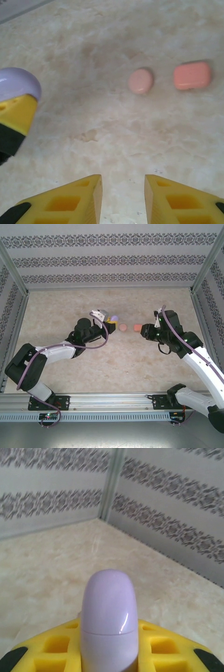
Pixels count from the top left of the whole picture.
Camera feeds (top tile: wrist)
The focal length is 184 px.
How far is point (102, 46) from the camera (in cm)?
43.5
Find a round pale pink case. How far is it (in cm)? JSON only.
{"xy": [140, 80], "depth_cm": 34.5}
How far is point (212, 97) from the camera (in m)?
0.30
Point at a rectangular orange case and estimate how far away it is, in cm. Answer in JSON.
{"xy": [192, 74], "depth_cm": 30.3}
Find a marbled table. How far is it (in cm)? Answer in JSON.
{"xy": [113, 130], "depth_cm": 36.9}
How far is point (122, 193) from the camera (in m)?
0.33
